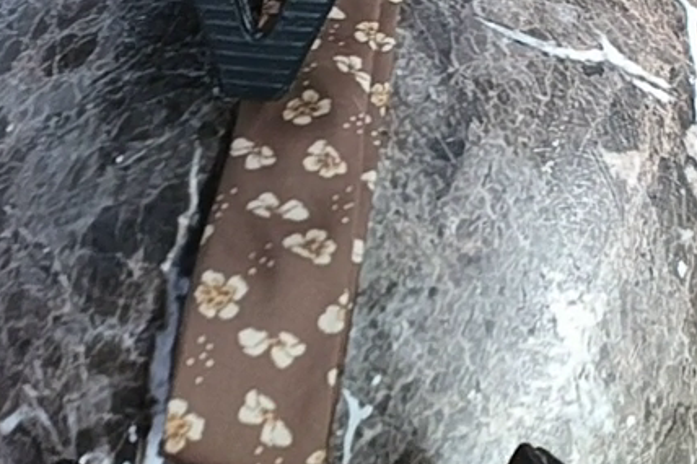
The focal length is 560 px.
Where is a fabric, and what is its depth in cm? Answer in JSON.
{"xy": [256, 388], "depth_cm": 10.7}
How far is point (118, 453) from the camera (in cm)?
12.2
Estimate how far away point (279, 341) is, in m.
0.110
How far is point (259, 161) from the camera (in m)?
0.133
